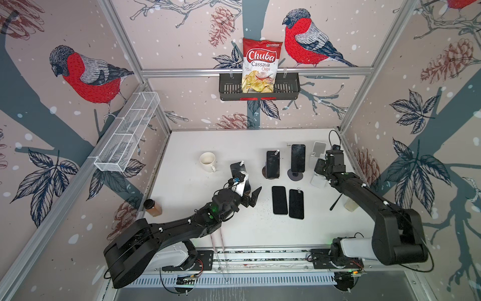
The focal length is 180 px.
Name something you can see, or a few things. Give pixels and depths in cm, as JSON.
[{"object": "white ceramic mug", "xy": [207, 159], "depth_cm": 100.2}, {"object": "aluminium front rail", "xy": [298, 260], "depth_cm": 75.7}, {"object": "tall black phone", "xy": [298, 161], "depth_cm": 94.3}, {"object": "grey round base stand", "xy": [295, 176], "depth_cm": 100.4}, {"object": "purple-edged black phone", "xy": [272, 161], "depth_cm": 95.7}]
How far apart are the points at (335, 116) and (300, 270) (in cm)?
92.2
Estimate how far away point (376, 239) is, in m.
0.458
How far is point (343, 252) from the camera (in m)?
0.637
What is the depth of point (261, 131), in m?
1.265
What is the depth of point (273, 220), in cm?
85.2
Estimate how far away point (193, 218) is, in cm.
58.4
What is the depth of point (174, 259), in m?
0.589
